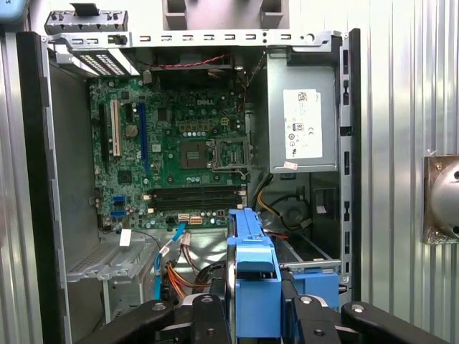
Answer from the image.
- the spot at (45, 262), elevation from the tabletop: 17.2 centimetres
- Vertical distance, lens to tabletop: 47.6 centimetres
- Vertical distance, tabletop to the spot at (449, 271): 0.0 centimetres
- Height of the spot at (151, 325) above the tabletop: 38.1 centimetres
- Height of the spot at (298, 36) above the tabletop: 17.1 centimetres
